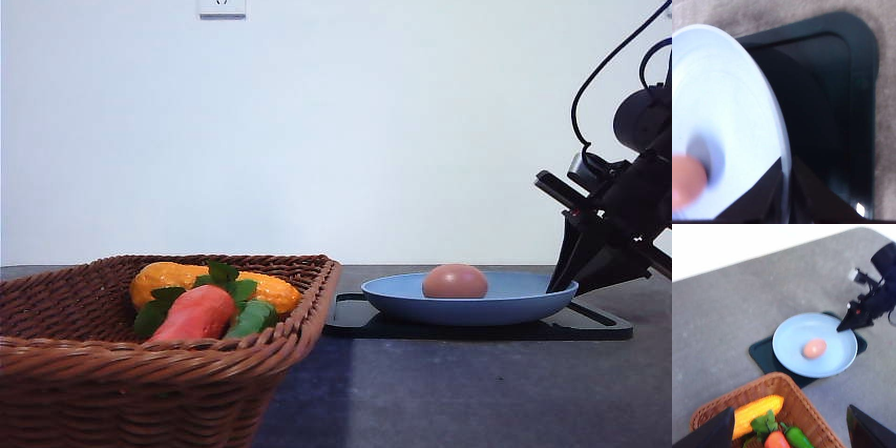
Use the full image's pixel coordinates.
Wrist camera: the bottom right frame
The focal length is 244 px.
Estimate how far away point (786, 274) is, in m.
0.84
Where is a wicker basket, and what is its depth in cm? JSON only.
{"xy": [792, 386], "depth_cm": 47.4}
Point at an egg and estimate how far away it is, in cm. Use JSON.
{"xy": [814, 348], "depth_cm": 59.7}
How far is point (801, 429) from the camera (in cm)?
46.5
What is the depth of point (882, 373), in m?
0.59
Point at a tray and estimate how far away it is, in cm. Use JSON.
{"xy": [760, 354], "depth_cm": 60.0}
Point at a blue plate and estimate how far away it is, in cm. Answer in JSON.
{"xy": [792, 335], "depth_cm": 65.1}
